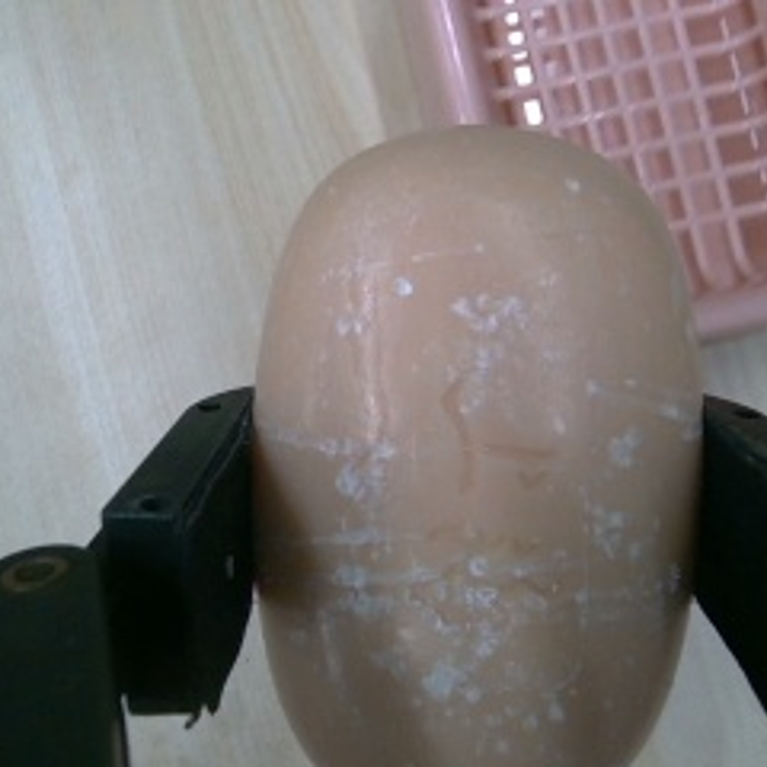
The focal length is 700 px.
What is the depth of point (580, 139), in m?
0.16
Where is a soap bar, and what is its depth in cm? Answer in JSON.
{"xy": [477, 401], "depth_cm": 7.1}
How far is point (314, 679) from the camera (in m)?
0.08
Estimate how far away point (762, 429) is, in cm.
8.1
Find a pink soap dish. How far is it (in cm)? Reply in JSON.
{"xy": [698, 87], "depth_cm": 15.9}
